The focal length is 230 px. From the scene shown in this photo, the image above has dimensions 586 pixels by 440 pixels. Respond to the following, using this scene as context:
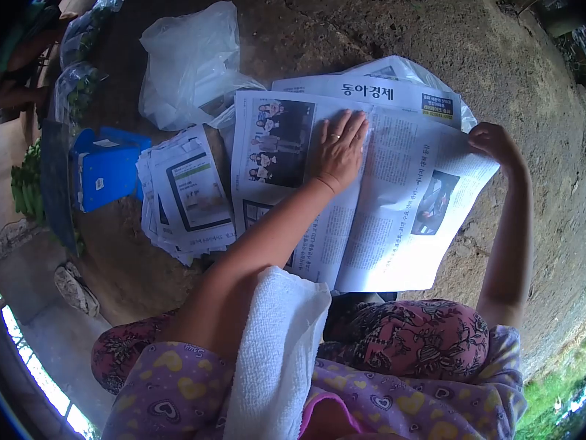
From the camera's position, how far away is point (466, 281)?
0.482 metres

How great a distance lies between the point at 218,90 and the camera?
395 millimetres

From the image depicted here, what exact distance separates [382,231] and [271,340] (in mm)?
319

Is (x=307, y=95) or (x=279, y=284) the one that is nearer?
(x=279, y=284)

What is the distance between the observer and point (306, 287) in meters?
0.299

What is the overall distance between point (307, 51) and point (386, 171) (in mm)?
305

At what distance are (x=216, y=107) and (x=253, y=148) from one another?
0.130 m

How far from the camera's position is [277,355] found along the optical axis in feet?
0.531

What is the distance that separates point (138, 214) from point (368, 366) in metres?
0.712

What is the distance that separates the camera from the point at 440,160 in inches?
12.92

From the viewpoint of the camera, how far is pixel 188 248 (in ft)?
1.906

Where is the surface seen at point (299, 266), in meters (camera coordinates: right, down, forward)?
(0.014, 0.096, 0.464)

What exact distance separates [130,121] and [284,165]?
548 mm

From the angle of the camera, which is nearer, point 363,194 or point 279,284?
point 279,284

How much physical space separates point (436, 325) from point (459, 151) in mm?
306

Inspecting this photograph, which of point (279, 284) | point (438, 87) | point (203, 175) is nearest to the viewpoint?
point (279, 284)

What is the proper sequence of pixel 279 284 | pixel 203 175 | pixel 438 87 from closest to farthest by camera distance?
pixel 279 284 → pixel 438 87 → pixel 203 175

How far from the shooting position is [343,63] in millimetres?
382

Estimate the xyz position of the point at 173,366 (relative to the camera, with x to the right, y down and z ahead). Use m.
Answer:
(-0.099, 0.119, 0.136)

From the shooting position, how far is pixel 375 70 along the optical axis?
338 millimetres

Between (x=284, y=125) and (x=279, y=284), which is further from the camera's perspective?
(x=284, y=125)

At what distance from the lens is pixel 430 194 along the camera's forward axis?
1.191 ft

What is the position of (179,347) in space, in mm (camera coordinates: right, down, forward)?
(-100, 110, 154)
